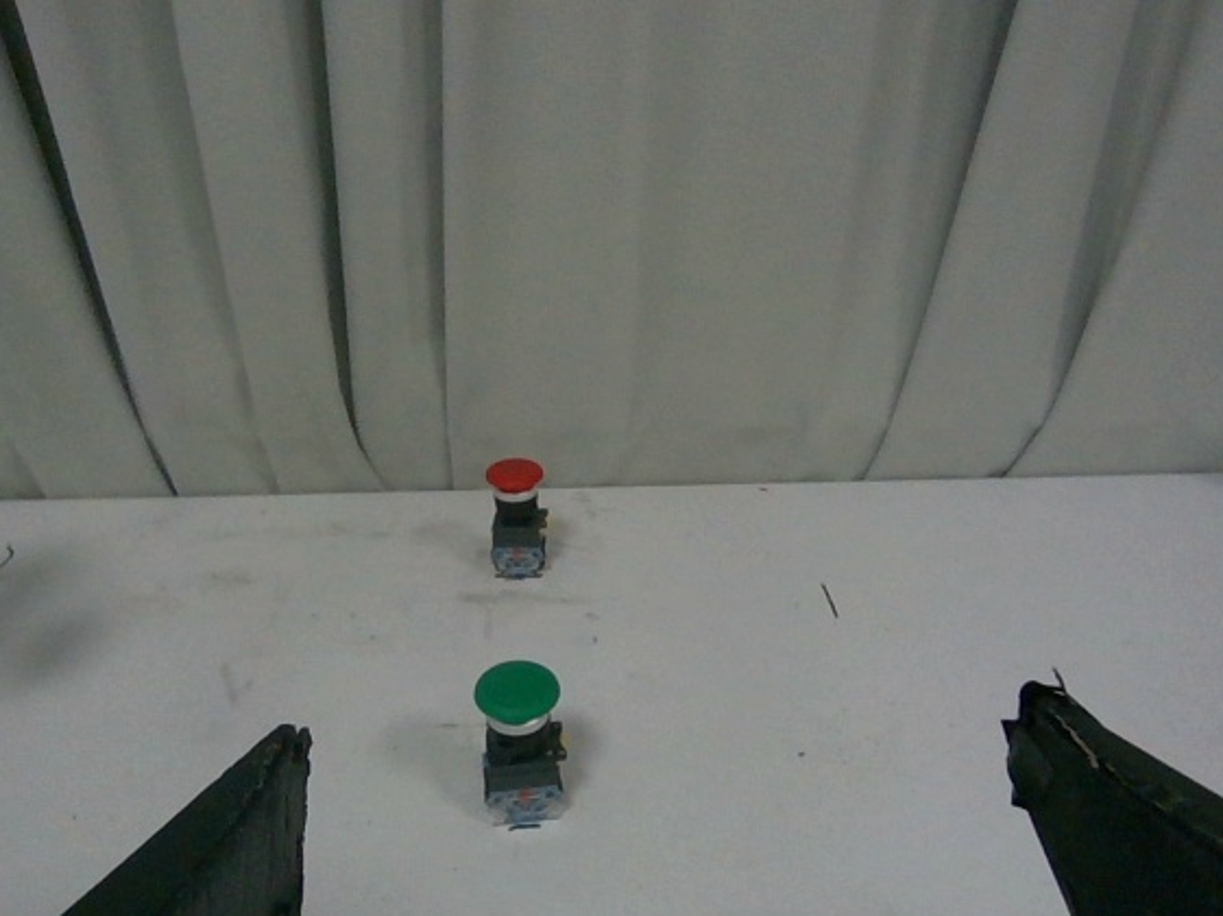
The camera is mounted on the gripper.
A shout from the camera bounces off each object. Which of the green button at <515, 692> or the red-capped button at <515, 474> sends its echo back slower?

the red-capped button

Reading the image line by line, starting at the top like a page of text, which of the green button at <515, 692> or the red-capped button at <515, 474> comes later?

the green button

